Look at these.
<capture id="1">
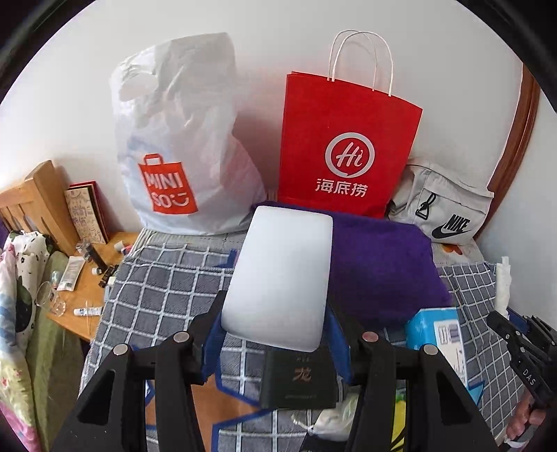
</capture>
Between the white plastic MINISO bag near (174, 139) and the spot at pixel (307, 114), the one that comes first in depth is the white plastic MINISO bag near (174, 139).
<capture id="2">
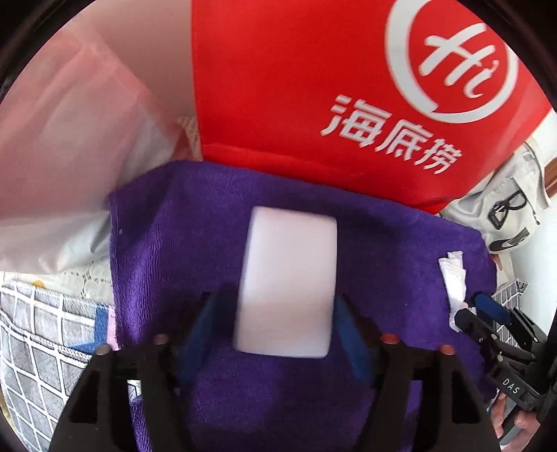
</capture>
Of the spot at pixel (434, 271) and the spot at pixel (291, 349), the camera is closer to the spot at pixel (291, 349).
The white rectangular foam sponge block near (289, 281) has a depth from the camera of 11cm.
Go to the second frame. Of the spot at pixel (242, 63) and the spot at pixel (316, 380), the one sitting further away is the spot at pixel (316, 380).
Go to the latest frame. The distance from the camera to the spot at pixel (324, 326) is 11cm.
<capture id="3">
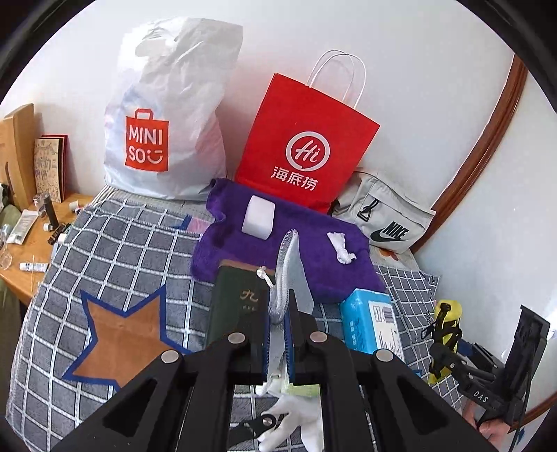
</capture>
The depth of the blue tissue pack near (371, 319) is 29cm.
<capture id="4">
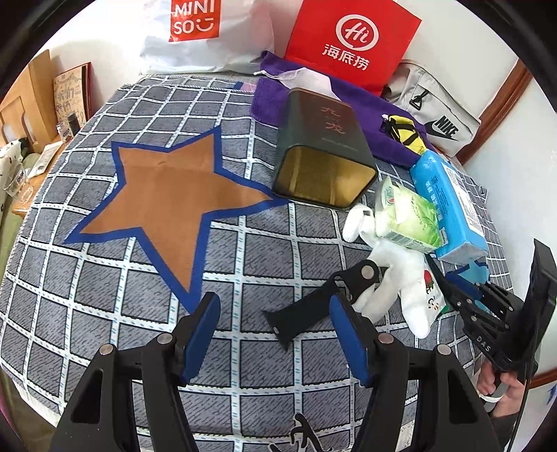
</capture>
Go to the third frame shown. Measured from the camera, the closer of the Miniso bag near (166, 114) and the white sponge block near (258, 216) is the Miniso bag.
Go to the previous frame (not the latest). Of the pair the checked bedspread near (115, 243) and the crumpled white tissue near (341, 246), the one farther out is the crumpled white tissue.
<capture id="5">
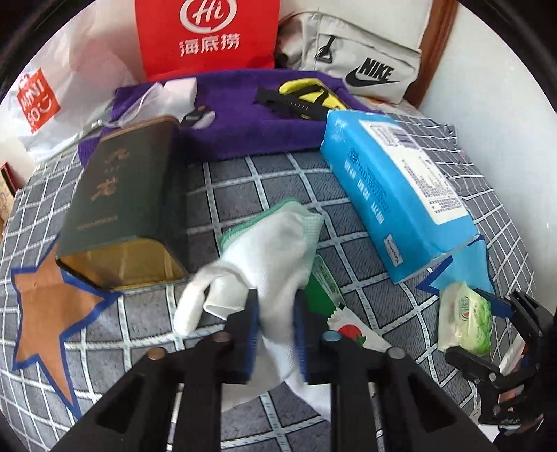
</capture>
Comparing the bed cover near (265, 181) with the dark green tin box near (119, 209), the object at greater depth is the bed cover.
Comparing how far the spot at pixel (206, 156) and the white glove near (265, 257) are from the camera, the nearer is the white glove near (265, 257).
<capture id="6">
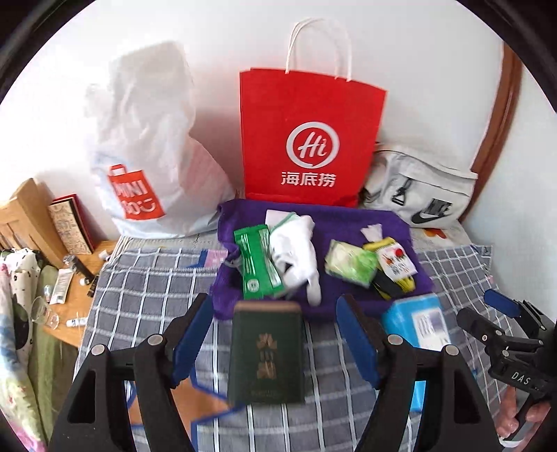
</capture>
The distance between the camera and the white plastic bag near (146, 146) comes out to 21cm.
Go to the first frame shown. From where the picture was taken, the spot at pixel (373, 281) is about 34cm away.
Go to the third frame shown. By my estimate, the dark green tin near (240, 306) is 23cm from the camera.
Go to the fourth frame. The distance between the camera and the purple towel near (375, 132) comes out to 24cm.
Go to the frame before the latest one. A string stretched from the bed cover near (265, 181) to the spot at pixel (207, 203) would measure 5cm.
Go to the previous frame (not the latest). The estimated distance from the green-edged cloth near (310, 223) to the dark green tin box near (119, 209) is 11cm.
